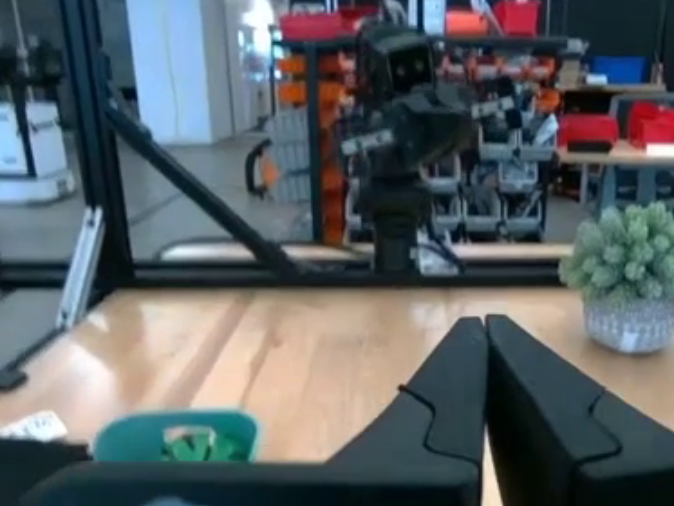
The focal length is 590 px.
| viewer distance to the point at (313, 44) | 2.47 metres |
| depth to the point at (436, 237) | 0.80 metres |
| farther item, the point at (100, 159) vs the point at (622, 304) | the point at (100, 159) |
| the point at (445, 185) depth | 2.32 metres |
